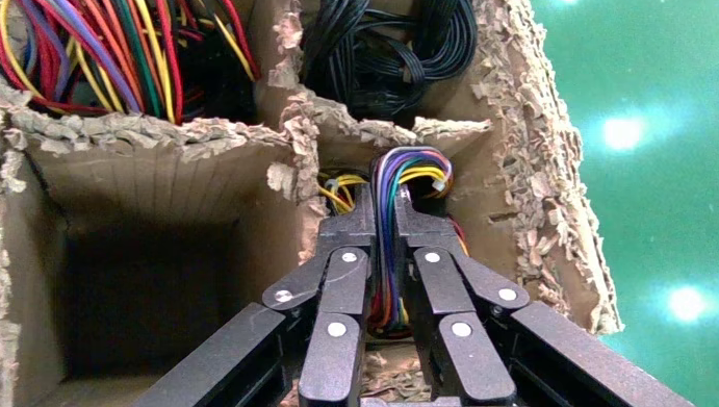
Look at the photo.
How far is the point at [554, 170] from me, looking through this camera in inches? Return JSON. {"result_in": 7.2}
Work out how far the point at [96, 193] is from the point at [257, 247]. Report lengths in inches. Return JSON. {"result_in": 2.7}
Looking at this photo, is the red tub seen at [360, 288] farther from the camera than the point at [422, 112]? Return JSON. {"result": null}
